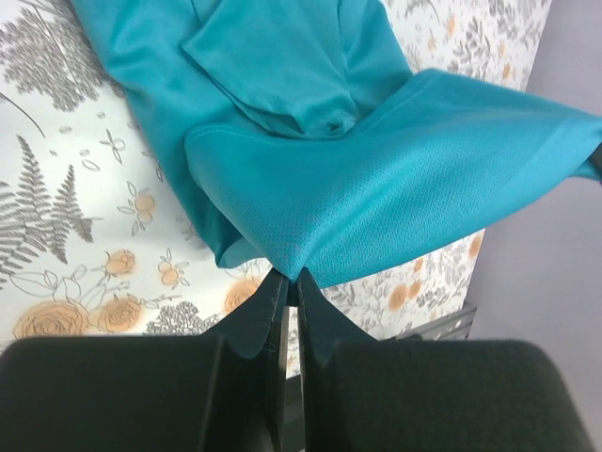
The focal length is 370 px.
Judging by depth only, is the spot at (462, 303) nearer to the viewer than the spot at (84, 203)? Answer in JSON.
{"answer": false}
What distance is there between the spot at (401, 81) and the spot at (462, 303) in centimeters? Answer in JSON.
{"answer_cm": 48.9}
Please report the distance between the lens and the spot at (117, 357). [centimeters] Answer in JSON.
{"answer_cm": 3.2}
